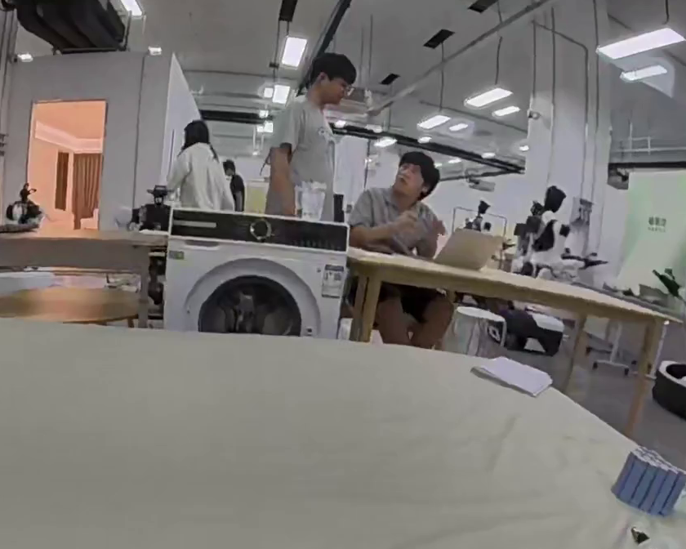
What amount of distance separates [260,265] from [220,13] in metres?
7.87

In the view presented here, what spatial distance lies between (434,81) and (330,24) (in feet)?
10.51

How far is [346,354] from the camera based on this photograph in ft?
3.16

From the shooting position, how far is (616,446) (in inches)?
27.41

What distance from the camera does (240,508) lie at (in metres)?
0.37

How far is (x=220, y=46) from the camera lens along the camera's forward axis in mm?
7733

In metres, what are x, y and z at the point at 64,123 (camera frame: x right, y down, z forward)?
(-3.767, -2.342, 5.638)

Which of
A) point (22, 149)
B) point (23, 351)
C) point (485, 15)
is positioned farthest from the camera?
point (485, 15)

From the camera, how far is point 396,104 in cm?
880.7

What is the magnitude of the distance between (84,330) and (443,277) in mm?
1177

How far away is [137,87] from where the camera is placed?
564.7 centimetres

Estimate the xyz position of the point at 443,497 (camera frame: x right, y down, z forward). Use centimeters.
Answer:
(11.7, 23.0, 45.6)

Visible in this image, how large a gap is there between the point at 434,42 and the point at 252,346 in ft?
30.34

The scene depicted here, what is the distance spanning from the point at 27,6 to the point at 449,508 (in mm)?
6054

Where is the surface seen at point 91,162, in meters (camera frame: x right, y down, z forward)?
(-3.411, -1.722, 5.835)

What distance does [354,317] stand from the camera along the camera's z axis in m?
1.64

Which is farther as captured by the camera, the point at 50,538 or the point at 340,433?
the point at 340,433

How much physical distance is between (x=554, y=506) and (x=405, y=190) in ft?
6.76

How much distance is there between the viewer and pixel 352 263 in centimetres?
157.9

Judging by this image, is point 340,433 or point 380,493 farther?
point 340,433

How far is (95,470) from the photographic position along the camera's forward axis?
0.38m

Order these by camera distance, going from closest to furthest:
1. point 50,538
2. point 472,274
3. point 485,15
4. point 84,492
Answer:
point 50,538
point 84,492
point 472,274
point 485,15

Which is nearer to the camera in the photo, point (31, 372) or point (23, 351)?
point (31, 372)
